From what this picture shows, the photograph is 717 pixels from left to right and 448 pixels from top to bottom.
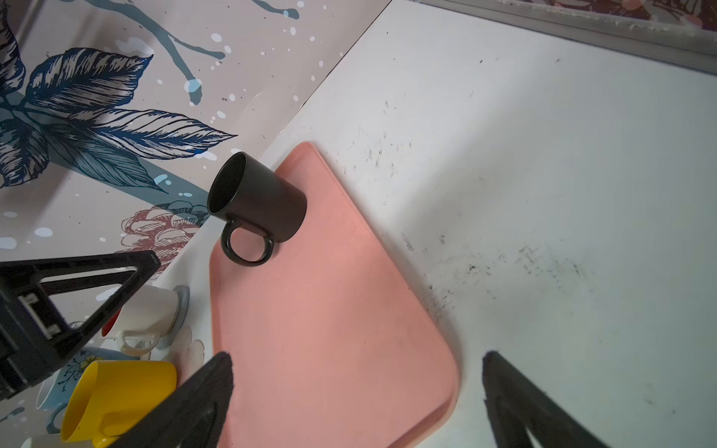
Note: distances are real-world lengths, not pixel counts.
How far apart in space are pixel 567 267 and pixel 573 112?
0.392 feet

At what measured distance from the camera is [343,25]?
46.8 centimetres

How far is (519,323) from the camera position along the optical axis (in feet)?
0.560

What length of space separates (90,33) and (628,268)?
25.53 inches

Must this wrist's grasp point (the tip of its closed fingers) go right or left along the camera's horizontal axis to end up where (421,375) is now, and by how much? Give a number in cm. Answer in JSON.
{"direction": "right", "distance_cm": 4.9}

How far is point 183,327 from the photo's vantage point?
1.439 ft

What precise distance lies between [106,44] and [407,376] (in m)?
0.575

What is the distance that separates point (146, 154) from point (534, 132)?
0.614 meters

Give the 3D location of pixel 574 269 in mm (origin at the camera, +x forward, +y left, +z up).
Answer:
(165, -142, -30)

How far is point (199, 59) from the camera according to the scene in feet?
1.391

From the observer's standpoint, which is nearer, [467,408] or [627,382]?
[627,382]

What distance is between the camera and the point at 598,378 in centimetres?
14.1

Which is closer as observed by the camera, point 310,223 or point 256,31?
point 310,223

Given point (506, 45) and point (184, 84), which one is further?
point (184, 84)

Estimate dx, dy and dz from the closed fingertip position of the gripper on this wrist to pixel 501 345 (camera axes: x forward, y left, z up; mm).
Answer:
(78, -100, -30)

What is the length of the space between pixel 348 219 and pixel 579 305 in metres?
0.211

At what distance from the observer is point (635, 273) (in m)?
0.148

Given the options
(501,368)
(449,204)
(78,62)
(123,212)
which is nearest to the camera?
(501,368)

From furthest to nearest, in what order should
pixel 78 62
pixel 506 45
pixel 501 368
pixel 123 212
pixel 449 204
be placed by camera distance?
pixel 123 212 → pixel 78 62 → pixel 506 45 → pixel 449 204 → pixel 501 368

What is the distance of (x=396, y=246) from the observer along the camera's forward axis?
24.9 centimetres

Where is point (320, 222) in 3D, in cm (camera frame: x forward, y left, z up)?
(32.3, 4.8, -0.3)

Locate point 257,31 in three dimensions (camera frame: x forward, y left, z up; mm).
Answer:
(429, 172, 301)

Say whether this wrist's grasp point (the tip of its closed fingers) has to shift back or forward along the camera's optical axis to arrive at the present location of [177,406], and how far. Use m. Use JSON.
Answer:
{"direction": "back", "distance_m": 0.026}

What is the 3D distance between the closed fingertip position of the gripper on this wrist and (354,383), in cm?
15.0

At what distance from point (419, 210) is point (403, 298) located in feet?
0.267

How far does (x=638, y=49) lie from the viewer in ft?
0.624

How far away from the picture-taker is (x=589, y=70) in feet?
0.672
